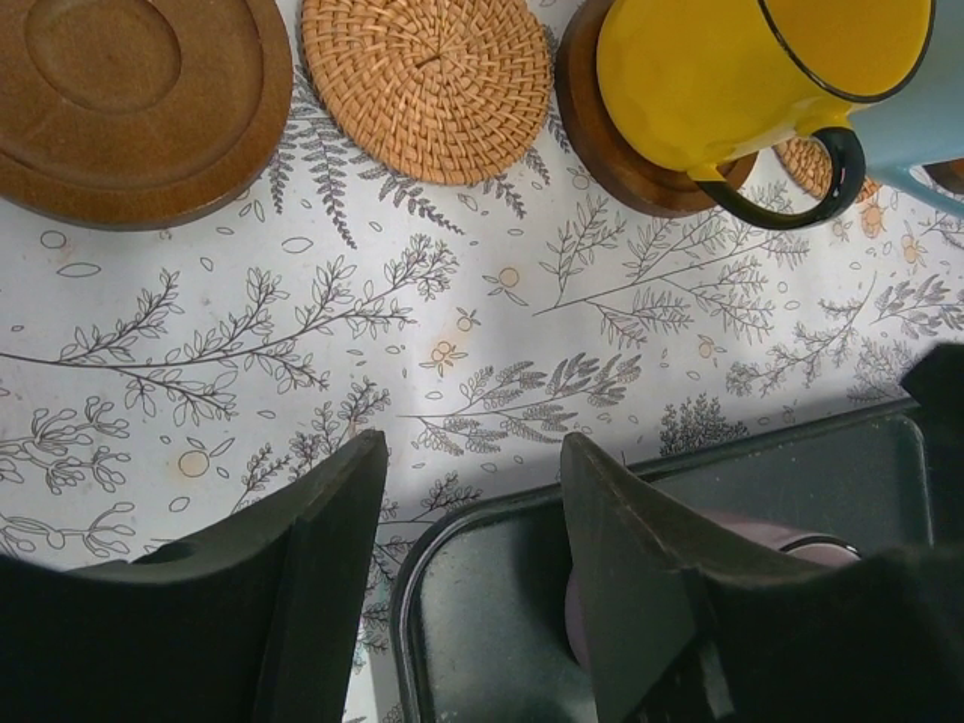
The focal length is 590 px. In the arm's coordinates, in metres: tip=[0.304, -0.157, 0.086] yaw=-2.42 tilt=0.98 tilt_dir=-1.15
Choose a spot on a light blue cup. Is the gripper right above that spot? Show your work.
Light blue cup: at (915, 128)
Spot straight below the gripper: (392, 428)
Error right in the image ≈ 0.218 m
Error up in the image ≈ 0.130 m
Image right, in the arm's axes = (cos(yaw), sin(yaw)) = (cos(-2.42), sin(-2.42)) = (-0.751, -0.661)
Image up, in the arm's axes = (-sin(yaw), cos(yaw)) = (0.661, -0.751)
Move = error right × image right + error up × image up = 0.218 × (-0.751, -0.661) + 0.130 × (0.661, -0.751) = (-0.078, -0.242) m
Goal = tip + move = (0.304, -0.157) + (-0.078, -0.242) = (0.226, -0.399) m
Length of the move = √((-0.078)² + (-0.242)²) = 0.254 m
Lined up (within 0.02 m)? 0.254 ≥ 0.02, so no
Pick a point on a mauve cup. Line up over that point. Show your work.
Mauve cup: at (818, 549)
Spot straight below the gripper: (392, 428)
Error right in the image ≈ 0.114 m
Error up in the image ≈ -0.036 m
Image right, in the arm's axes = (cos(yaw), sin(yaw)) = (cos(-2.42), sin(-2.42)) = (-0.751, -0.661)
Image up, in the arm's axes = (-sin(yaw), cos(yaw)) = (0.661, -0.751)
Move = error right × image right + error up × image up = 0.114 × (-0.751, -0.661) + (-0.036) × (0.661, -0.751) = (-0.109, -0.048) m
Goal = tip + move = (0.304, -0.157) + (-0.109, -0.048) = (0.195, -0.205) m
Length of the move = √((-0.109)² + (-0.048)²) = 0.119 m
Lined up before the move (within 0.02 m)? 0.119 ≥ 0.02, so no
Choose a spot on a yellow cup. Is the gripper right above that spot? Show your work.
Yellow cup: at (708, 82)
Spot straight below the gripper: (392, 428)
Error right in the image ≈ 0.091 m
Error up in the image ≈ 0.120 m
Image right, in the arm's axes = (cos(yaw), sin(yaw)) = (cos(-2.42), sin(-2.42)) = (-0.751, -0.661)
Image up, in the arm's axes = (-sin(yaw), cos(yaw)) = (0.661, -0.751)
Move = error right × image right + error up × image up = 0.091 × (-0.751, -0.661) + 0.120 × (0.661, -0.751) = (0.011, -0.150) m
Goal = tip + move = (0.304, -0.157) + (0.011, -0.150) = (0.315, -0.307) m
Length of the move = √(0.011² + (-0.150)²) = 0.150 m
Lined up (within 0.02 m)? 0.150 ≥ 0.02, so no
